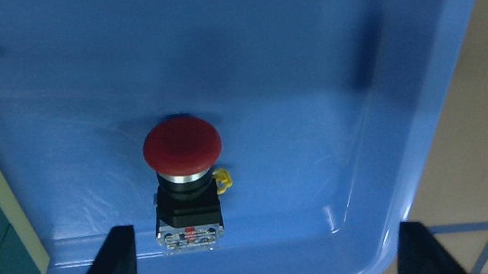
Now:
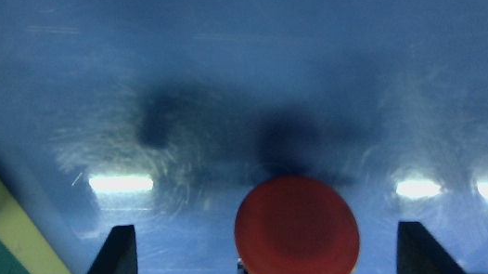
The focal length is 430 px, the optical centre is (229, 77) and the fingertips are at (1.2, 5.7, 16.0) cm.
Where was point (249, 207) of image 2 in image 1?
[152, 135]
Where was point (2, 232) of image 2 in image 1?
out of view
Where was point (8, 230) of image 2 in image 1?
out of view
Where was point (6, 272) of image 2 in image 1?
out of view
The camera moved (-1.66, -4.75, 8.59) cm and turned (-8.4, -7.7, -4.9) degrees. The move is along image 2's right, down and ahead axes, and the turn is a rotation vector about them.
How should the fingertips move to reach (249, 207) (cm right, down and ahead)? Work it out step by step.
In image 1: (152, 135)
Lens distortion: small
Without the rotation = (152, 135) rotated by (8.4, 7.7, 4.9) degrees = (209, 67)
Disparity in y = 67 − 207 = -140 px
Pixels from centre = 67 − 77 = -10 px
Depth = (focal length × move down − pixels from centre × move ahead) / disparity = (430 × (-4.75) − (-10) × 8.59) / (-140) = (-2042.5 − (-85.9)) / (-140) = -1956.6 / (-140) = 14.0 cm
Right of the camera = (x − centre x) × depth / focal length = (249 − 229) × 14.0 / 430 = 0.7 cm
Down from the camera = (y − centre y) × depth / focal length = (207 − 77) × 14.0 / 430 = 4.2 cm
From the fingertips = (right, down, depth) − fingertips = (0.7, 4.2, 14.0) − (1.2, 5.7, 16.0) = (-0.5, -1.5, -2.0) cm
Is that point where the fingertips would close? no
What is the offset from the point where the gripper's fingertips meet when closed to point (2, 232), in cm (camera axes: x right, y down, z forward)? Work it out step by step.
In image 1: out of view, so can't triangulate
Estimated depth ≈ 14.8 cm
Right of the camera = (x − centre x) × depth / focal length = (2 − 229) × 14.8 / 430 = -7.8 cm
Down from the camera = (y − centre y) × depth / focal length = (232 − 77) × 14.8 / 430 = 5.3 cm
From the fingertips = (right, down, depth) − fingertips = (-7.8, 5.3, 14.8) − (1.2, 5.7, 16.0) = (-9.0, -0.4, -1.2) cm
Is that point where the fingertips would close? no
